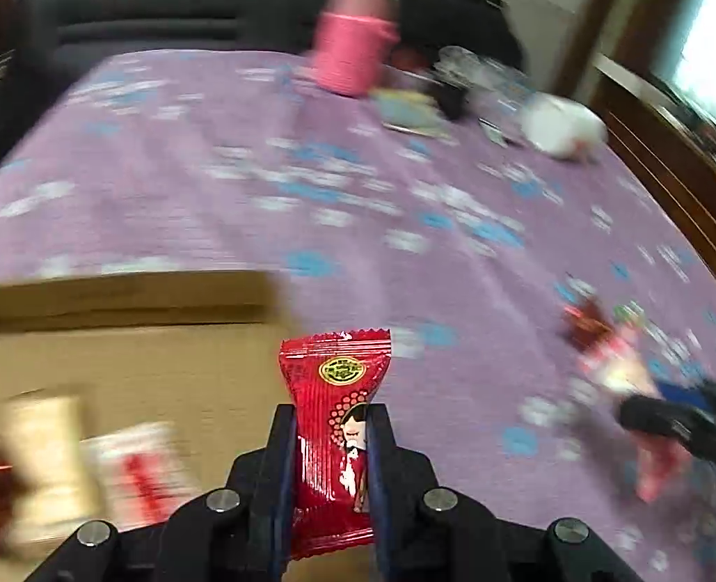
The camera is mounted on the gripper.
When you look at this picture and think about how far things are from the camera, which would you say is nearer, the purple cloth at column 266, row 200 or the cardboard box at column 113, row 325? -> cardboard box
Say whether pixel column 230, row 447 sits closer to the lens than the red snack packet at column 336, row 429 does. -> No
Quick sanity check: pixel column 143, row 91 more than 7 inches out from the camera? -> Yes
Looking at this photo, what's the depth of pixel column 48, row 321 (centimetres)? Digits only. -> 19.7
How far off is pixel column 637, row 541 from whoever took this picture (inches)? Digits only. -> 8.0
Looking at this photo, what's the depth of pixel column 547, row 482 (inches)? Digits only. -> 8.8
